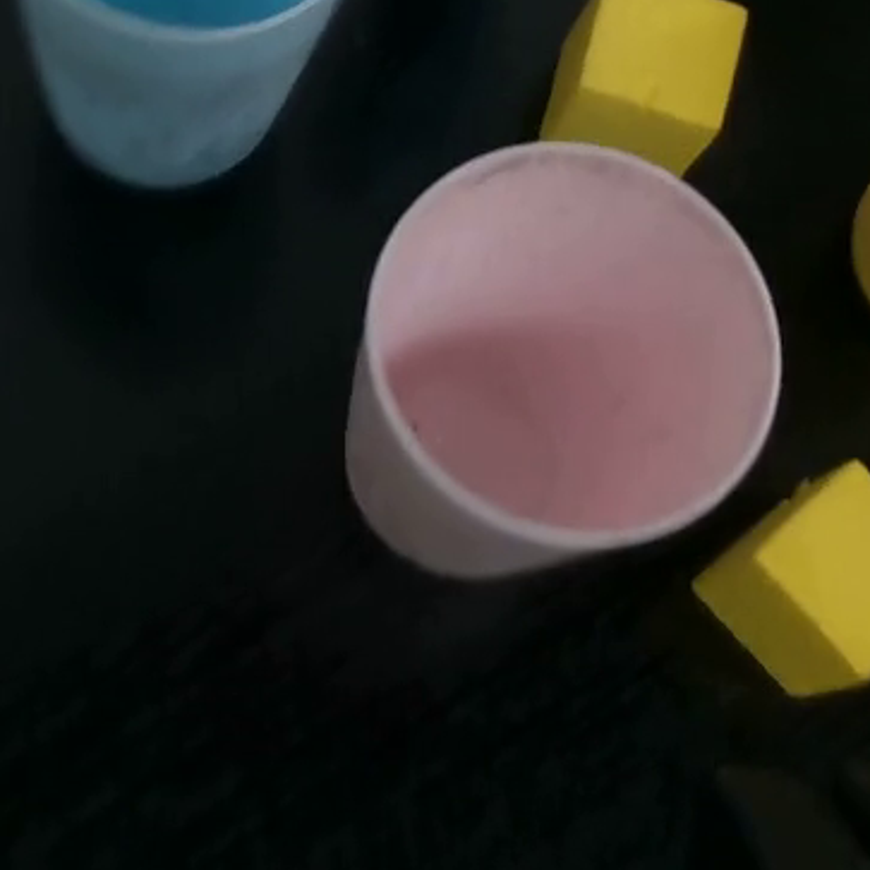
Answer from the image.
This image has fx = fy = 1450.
Prompt: Distance, the pink cup near 564,363 to the blue cup near 176,34?
Response: Straight line: 13.3 centimeters.

Prompt: With the gripper opened to 3.9 centimeters, will the pink cup near 564,363 fit between the fingers?
Response: No

Prompt: Which is at less depth: the pink cup near 564,363 or the blue cup near 176,34?
Response: Pretty sure it's the blue cup.

